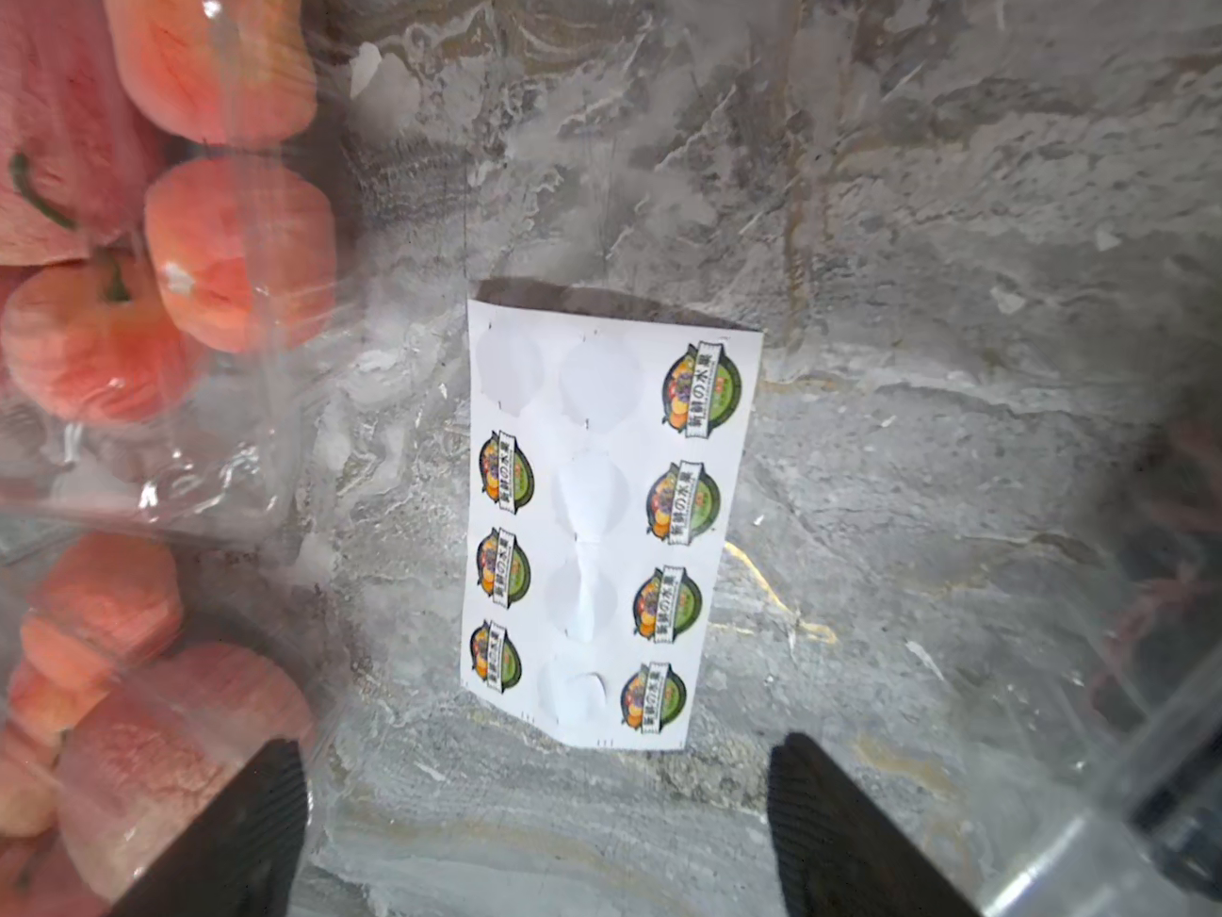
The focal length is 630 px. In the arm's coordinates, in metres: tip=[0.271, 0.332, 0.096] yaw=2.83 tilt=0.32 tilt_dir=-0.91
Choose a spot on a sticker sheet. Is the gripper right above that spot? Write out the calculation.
Sticker sheet: at (604, 524)
Going straight down, the gripper lands at: (627, 522)
Error right in the image ≈ -0.007 m
Error up in the image ≈ -0.001 m
Image right, in the arm's axes = (cos(yaw), sin(yaw)) = (cos(2.83), sin(2.83)) = (-0.952, 0.307)
Image up, in the arm's axes = (-sin(yaw), cos(yaw)) = (-0.307, -0.952)
Move = error right · image right + error up · image up = -0.007 · (-0.952, 0.307) + (-0.001) · (-0.307, -0.952) = (0.007, -0.001) m
New position = tip + move = (0.271, 0.332) + (0.007, -0.001) = (0.278, 0.331) m
Distance to move = √(0.007² + (-0.001)²) = 0.007 m
Lined up (within 0.02 m)? 0.007 < 0.02, so yes
